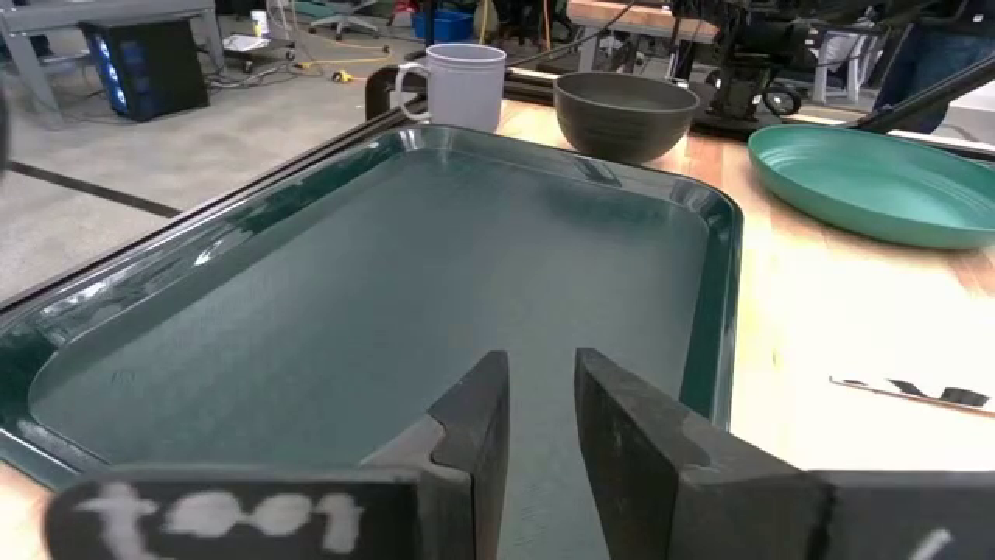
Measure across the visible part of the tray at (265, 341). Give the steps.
Actual size: about 36.3 cm
Edge pixels: (85, 280), (730, 382)
Size in the image = sqrt((730 - 85)^2 + (382 - 280)^2) = 653 px
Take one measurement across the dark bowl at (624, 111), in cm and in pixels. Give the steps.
Actual size: about 13.7 cm
Edge pixels: (556, 106), (688, 128)
Size in the image = sqrt((688 - 556)^2 + (128 - 106)^2) = 134 px
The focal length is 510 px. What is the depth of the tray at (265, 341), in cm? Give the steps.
Depth = focal length * actual size / size in the image = 510 * 36.3 / 653 = 28.4 cm
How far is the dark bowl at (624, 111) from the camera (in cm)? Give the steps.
Depth = focal length * actual size / size in the image = 510 * 13.7 / 134 = 52.1 cm
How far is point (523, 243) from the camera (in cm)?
39.2
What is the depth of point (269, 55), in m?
4.017
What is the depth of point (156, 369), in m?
0.259
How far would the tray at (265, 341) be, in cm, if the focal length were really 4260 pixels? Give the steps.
Depth = focal length * actual size / size in the image = 4260 * 36.3 / 653 = 236.8 cm
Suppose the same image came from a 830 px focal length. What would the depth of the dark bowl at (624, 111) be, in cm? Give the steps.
Depth = focal length * actual size / size in the image = 830 * 13.7 / 134 = 84.9 cm
